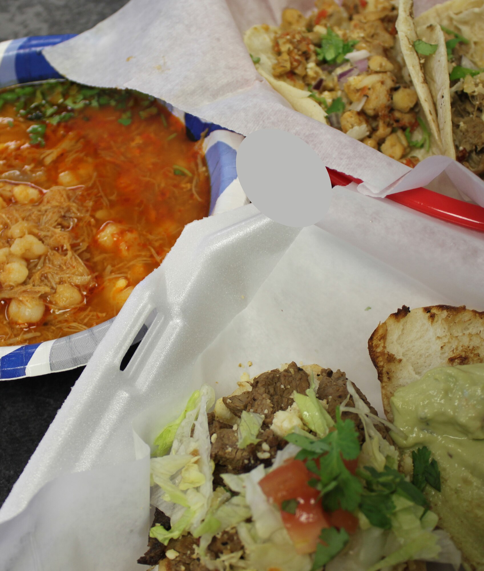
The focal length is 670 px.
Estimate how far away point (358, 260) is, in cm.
33.8
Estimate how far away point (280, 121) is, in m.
0.370
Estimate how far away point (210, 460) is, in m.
0.275
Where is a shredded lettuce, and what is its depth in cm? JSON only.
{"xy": [186, 468], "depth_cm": 27.6}
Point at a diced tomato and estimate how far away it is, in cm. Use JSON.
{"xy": [306, 504], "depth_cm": 24.4}
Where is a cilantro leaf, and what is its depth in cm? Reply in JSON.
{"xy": [346, 438], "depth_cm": 24.8}
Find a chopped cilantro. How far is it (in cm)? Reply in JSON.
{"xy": [332, 464], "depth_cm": 24.3}
